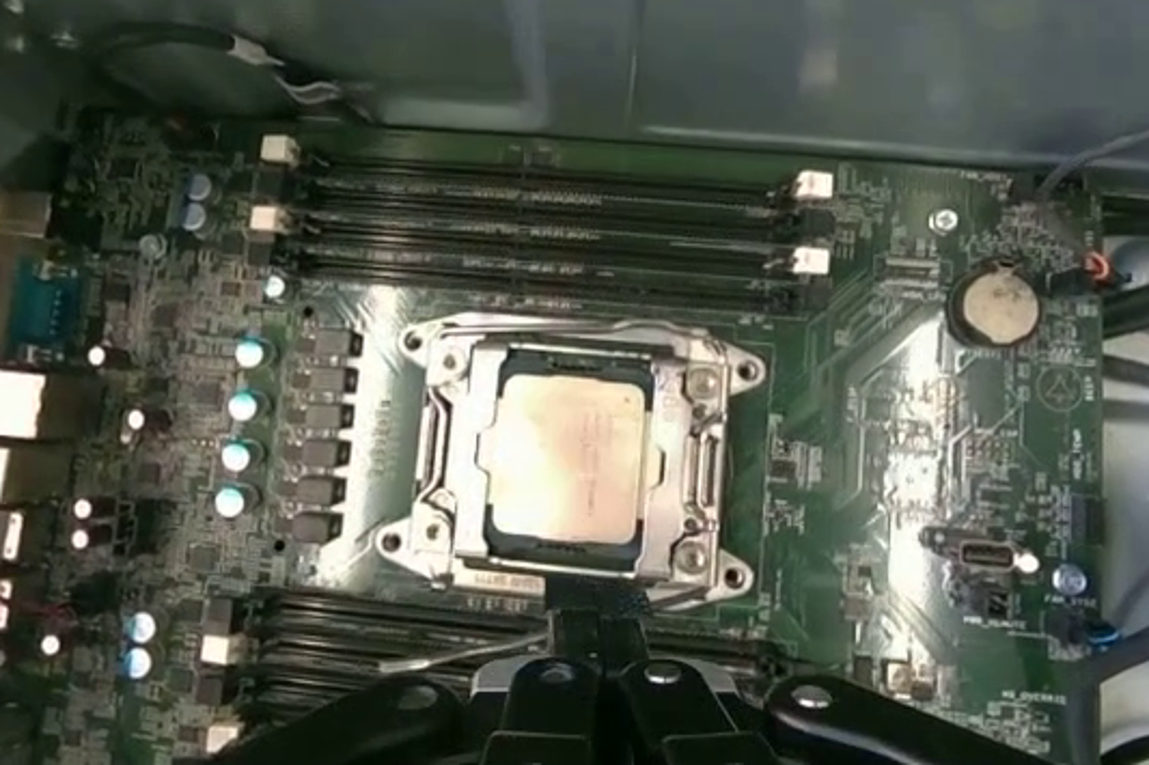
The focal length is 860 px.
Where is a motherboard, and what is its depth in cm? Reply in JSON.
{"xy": [423, 376], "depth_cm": 24.5}
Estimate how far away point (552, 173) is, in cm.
24.9
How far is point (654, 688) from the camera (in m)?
0.111
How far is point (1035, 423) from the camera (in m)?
0.233
